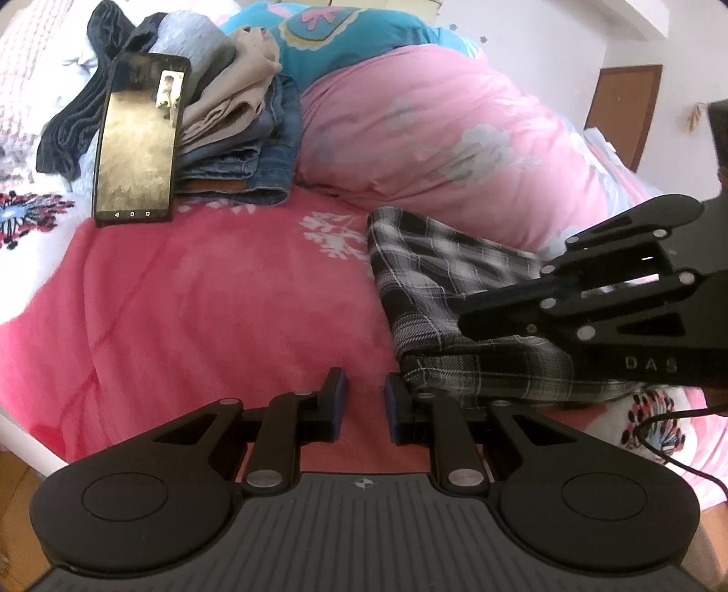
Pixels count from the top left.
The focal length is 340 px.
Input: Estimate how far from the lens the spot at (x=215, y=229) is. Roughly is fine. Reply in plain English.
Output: Roughly 0.25 m.
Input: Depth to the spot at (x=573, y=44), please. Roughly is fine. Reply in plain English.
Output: Estimated at 1.97 m.
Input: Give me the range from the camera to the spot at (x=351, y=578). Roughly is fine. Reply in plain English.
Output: Maybe 0.04 m.
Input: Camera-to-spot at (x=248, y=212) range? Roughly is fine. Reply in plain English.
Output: Around 0.30 m.
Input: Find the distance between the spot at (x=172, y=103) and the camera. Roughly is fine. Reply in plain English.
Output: The depth is 0.23 m.
